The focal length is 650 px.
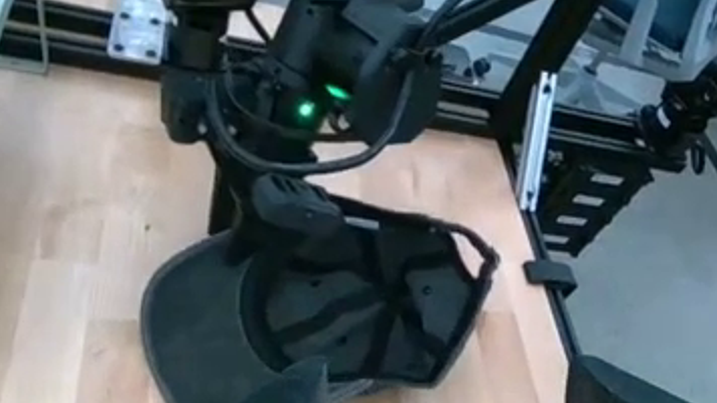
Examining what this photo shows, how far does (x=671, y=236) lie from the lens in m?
2.292

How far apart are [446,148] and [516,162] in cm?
9.0

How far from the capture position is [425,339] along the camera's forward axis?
0.506 metres

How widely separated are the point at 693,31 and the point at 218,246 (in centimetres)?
189.0

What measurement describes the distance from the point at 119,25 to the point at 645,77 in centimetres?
230.5

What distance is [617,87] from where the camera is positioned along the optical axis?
8.203ft

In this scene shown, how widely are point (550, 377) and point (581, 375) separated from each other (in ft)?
1.737

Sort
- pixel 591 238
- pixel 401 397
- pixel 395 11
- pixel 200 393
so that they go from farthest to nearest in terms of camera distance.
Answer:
pixel 591 238, pixel 401 397, pixel 200 393, pixel 395 11

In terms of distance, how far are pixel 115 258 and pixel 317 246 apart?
16.8 centimetres

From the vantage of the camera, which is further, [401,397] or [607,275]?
[607,275]

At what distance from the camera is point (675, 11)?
1.953 meters

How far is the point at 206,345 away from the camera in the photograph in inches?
19.20

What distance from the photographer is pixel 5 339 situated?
0.464 metres

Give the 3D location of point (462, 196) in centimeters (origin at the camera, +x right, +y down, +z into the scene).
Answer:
(11.5, -0.5, 72.4)

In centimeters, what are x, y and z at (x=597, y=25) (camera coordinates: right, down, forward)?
(77.0, -56.4, 212.6)

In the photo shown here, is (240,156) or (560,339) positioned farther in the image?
(560,339)

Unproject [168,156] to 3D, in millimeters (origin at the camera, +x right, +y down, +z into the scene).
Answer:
(-179, -41, 629)

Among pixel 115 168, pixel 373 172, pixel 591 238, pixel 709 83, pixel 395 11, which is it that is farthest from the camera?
pixel 591 238

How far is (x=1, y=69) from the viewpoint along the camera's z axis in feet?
2.104

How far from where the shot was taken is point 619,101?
2.476 m

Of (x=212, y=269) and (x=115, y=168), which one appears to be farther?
(x=115, y=168)

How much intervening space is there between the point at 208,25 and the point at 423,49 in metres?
0.347

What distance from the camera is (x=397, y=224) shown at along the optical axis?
0.521 meters
